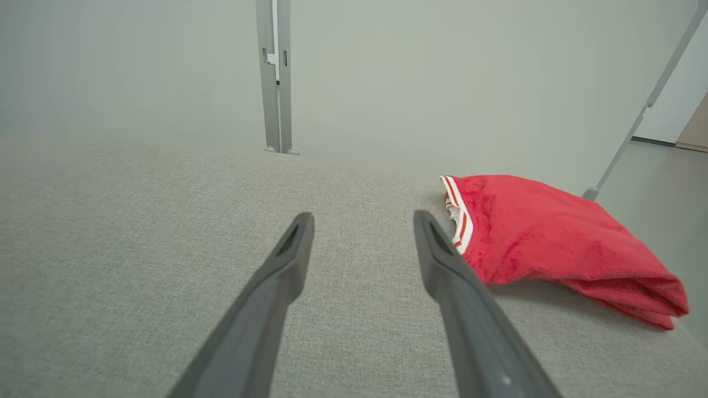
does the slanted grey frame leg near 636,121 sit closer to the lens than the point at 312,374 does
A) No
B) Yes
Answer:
A) No
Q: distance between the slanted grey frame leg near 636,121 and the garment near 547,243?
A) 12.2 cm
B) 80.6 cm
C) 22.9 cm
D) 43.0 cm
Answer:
B) 80.6 cm
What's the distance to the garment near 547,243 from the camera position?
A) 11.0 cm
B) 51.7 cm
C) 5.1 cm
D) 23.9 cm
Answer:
D) 23.9 cm
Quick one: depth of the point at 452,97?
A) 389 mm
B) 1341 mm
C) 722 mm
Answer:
C) 722 mm
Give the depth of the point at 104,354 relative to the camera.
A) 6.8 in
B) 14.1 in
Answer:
A) 6.8 in
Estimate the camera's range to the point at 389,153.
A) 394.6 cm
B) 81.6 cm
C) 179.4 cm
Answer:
B) 81.6 cm
